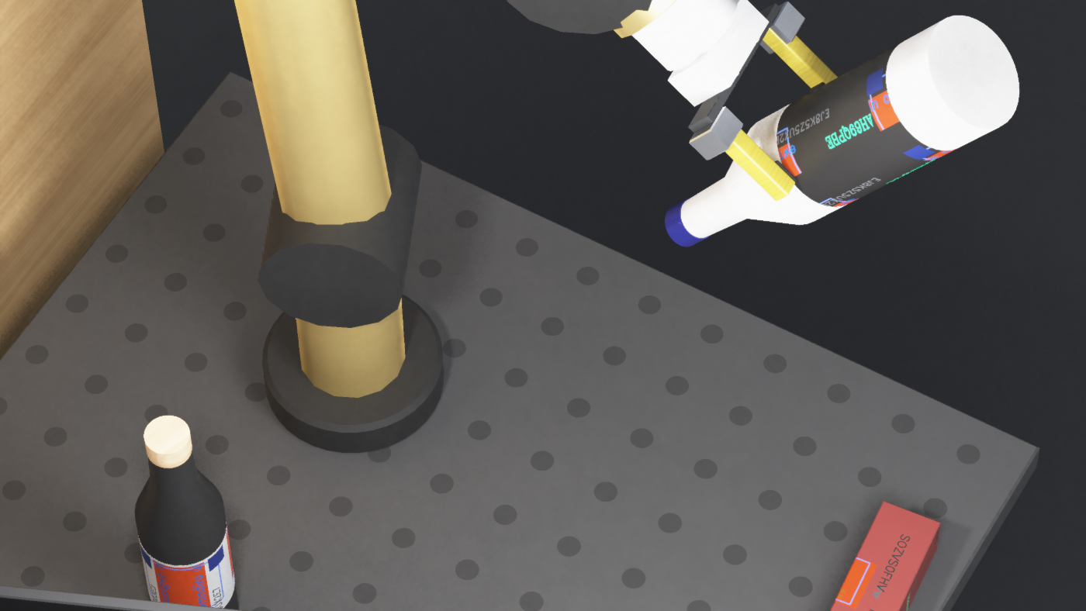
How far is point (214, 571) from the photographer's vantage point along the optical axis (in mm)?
2597

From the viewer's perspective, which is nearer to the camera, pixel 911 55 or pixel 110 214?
pixel 911 55

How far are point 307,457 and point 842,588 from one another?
402mm

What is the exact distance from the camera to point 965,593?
3.57m

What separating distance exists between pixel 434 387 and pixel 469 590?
157mm

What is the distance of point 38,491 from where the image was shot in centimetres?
274.4

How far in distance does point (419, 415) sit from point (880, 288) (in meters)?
1.10

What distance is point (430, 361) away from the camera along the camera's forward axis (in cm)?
276.3

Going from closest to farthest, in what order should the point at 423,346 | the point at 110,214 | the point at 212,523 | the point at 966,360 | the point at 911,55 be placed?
the point at 911,55 → the point at 212,523 → the point at 423,346 → the point at 110,214 → the point at 966,360

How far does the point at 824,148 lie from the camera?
8.055 ft

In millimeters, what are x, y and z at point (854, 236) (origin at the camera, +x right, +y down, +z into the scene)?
(310, -68, 3807)

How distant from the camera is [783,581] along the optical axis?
2696mm

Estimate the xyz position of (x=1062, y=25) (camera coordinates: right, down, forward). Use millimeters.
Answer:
(538, -290, 3960)

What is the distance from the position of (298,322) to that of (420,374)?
0.10 metres

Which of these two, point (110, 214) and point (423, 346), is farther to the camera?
point (110, 214)

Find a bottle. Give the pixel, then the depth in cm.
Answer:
(866, 129), 242.4 cm

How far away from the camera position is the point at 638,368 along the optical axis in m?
2.80

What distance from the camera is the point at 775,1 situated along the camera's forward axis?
13.062 feet
